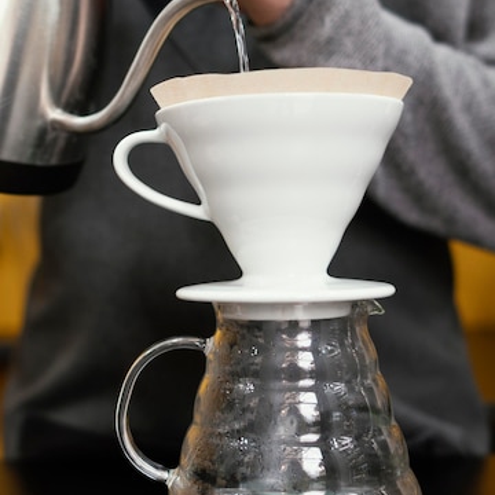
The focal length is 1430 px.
Is the white ceramic dripper near (274, 165)'s width bigger than 6 cm?
(A) No (B) Yes
B
